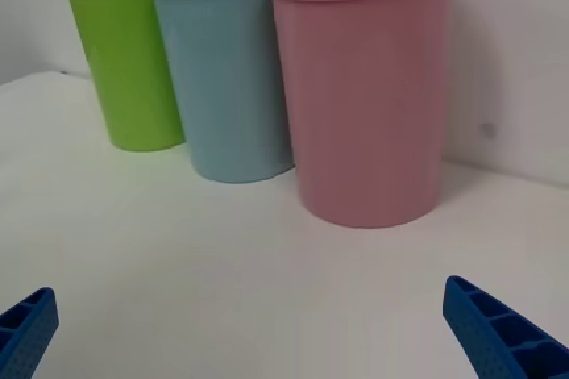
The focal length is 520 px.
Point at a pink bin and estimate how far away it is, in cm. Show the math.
Pixel: (365, 70)
Edge pixels: (287, 100), (445, 90)
Size in the image = sqrt((445 - 287)^2 + (100 - 90)^2) = 158 px
Actual size ≈ 14.1 cm
Distance from the camera = focal length * actual size / size in the image = 520 * 14.1 / 158 = 46.4 cm
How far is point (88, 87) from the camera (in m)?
1.003
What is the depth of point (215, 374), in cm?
36.8
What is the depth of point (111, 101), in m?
0.688
